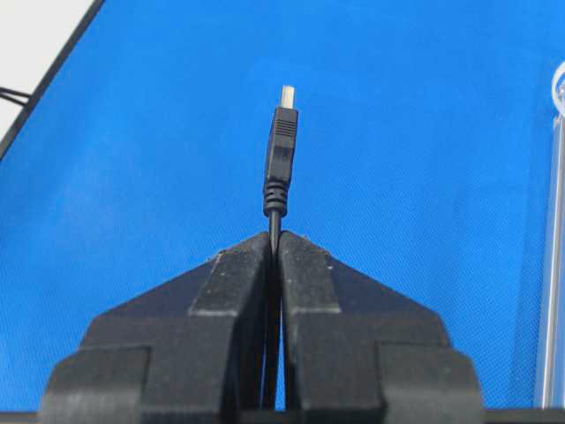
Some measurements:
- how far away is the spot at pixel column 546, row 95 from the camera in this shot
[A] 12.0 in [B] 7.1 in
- A
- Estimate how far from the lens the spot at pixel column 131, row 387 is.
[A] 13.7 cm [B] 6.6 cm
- B
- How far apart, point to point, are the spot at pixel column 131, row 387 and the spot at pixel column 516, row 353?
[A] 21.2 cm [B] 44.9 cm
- A
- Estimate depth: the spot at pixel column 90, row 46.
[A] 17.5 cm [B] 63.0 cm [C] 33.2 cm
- C
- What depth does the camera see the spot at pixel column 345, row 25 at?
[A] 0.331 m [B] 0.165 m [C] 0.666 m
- A
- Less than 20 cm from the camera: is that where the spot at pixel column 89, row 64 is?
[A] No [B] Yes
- A
